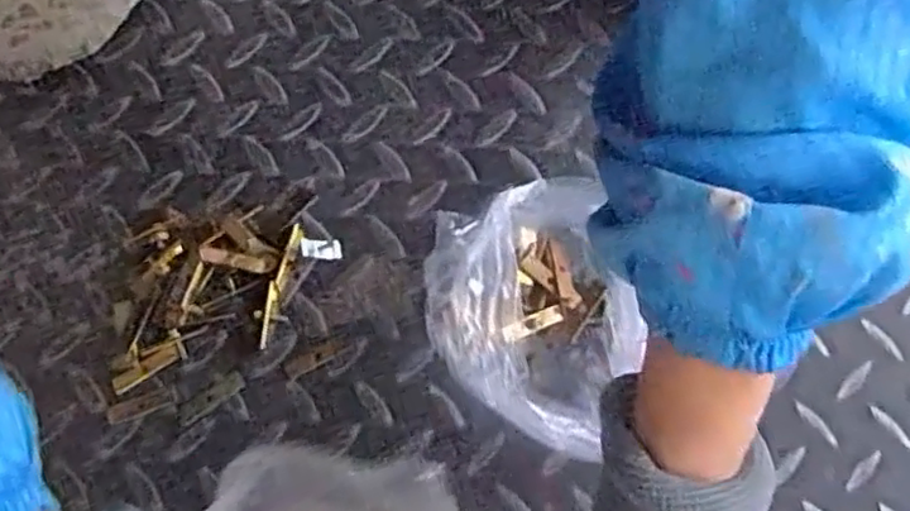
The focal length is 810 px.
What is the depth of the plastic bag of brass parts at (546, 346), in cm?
42.5
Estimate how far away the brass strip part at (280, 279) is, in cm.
45.8
